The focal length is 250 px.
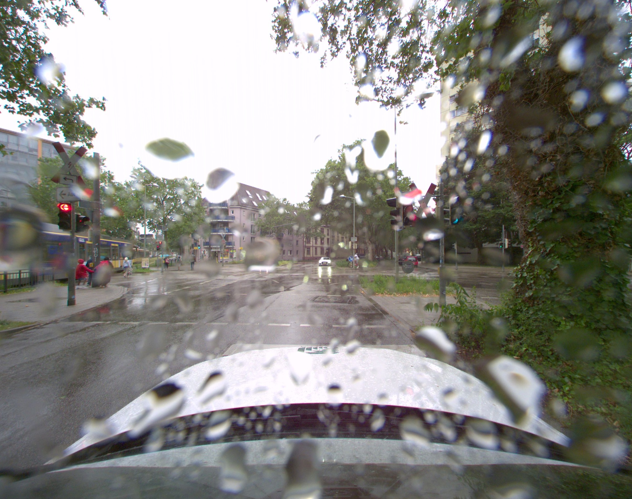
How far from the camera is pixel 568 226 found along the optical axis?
969 inches

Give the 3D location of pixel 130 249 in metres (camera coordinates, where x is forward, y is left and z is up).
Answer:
(26.32, 19.84, 0.01)

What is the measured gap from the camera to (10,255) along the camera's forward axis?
11462 millimetres

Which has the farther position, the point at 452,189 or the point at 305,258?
the point at 305,258

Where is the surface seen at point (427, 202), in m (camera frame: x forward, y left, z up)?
(7.08, -3.16, 1.32)

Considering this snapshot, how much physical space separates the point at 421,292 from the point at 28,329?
35.5 ft

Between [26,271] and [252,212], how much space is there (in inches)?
1789

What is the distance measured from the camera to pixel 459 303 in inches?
287

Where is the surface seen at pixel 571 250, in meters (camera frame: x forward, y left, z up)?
(34.06, -34.93, -0.20)

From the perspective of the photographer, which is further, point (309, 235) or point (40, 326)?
point (309, 235)

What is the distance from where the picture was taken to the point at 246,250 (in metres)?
54.9

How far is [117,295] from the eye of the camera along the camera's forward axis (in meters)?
9.51

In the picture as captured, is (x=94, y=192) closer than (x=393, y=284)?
Yes

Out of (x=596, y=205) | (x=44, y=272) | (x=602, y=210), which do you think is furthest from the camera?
(x=596, y=205)

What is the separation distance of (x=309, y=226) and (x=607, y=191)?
49.2 m

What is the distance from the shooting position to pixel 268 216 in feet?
183

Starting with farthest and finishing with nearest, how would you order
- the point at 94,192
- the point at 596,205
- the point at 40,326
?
the point at 596,205, the point at 94,192, the point at 40,326

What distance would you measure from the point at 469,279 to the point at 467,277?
72mm

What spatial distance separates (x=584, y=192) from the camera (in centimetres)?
2306

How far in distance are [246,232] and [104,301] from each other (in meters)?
47.9

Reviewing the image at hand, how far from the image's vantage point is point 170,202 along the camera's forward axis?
41173 millimetres

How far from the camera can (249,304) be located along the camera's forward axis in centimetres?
728

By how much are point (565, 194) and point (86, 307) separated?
35.8 m
